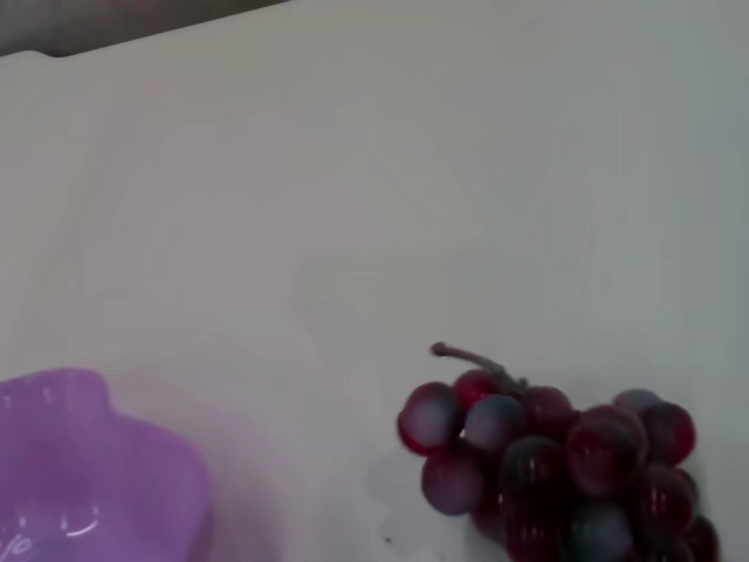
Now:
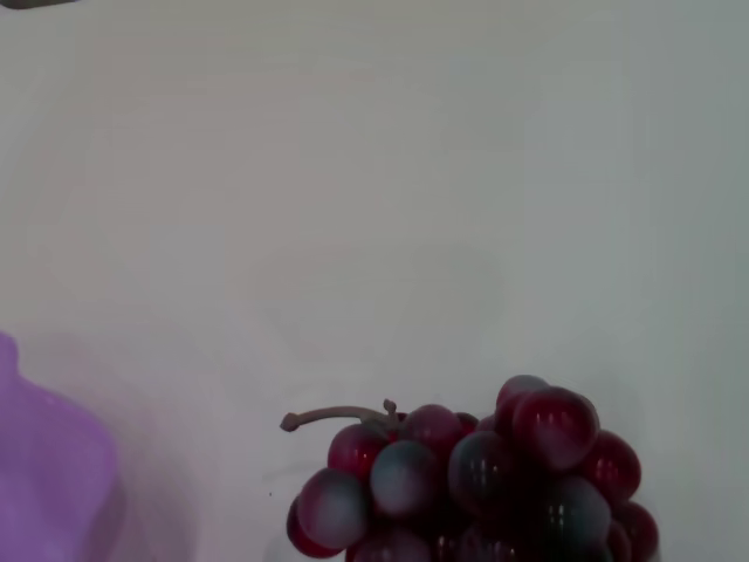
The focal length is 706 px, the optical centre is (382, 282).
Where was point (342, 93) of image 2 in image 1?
[376, 114]
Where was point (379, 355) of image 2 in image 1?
[440, 363]
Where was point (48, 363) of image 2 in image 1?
[131, 396]
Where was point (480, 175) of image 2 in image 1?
[518, 182]
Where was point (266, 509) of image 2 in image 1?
[350, 517]
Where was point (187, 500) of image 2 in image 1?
[276, 514]
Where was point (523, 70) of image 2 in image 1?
[550, 76]
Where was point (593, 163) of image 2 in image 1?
[628, 160]
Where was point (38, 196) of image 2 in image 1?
[101, 239]
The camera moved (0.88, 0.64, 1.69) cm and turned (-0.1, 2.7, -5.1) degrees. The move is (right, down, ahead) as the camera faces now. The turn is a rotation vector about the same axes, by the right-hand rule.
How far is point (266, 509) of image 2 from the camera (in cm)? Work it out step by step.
Match in image 1: (350, 517)
Lens distortion: small
Without the rotation = (350, 517) rotated by (0.1, -2.7, 5.1) degrees = (296, 511)
Disparity in x = 296 - 266 = 30 px
Pixels from centre = 296 - 382 = -86 px
Depth = (focal length × move right - pixels from centre × move ahead) / disparity = (706 × 0.88 - (-86) × 1.69) / 30 = (621.28 - (-145.34)) / 30 = 766.62 / 30 = 25.6 cm
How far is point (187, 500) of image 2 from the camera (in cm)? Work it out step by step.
Match in image 1: (276, 514)
Lens distortion: small
Without the rotation = (276, 514) rotated by (0.1, -2.7, 5.1) degrees = (221, 503)
Disparity in x = 221 - 187 = 34 px
Pixels from centre = 221 - 382 = -161 px
Depth = (focal length × move right - pixels from centre × move ahead) / disparity = (706 × 0.88 - (-161) × 1.69) / 34 = (621.28 - (-272.09)) / 34 = 893.37 / 34 = 26.3 cm
